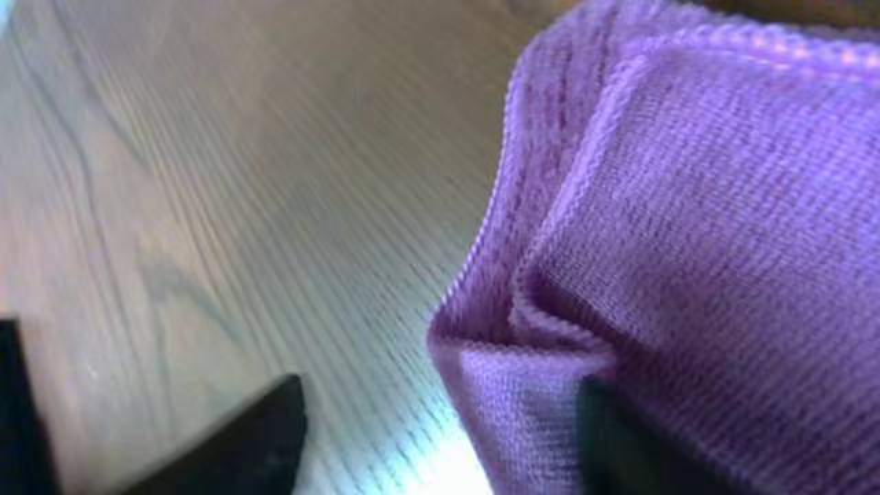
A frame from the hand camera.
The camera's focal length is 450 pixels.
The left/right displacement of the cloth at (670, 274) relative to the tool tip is 0.049 m right.
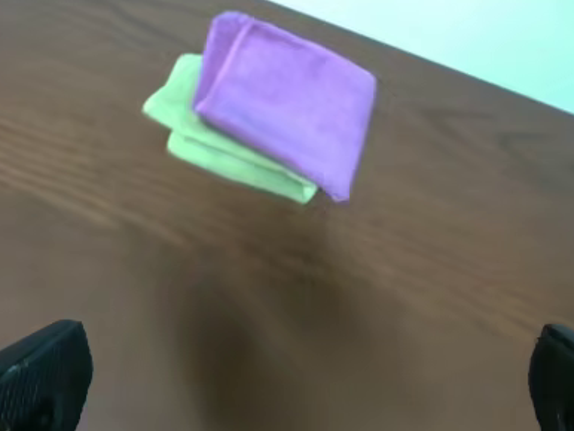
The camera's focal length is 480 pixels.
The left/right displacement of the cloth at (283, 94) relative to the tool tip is 0.018 m left.
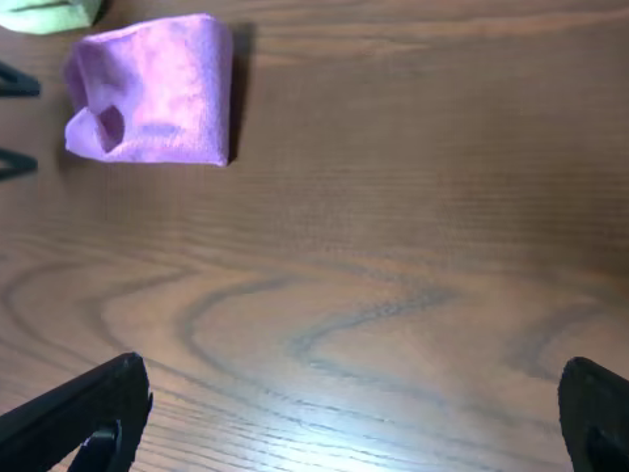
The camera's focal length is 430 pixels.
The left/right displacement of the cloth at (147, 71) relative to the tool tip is 0.169 m left.
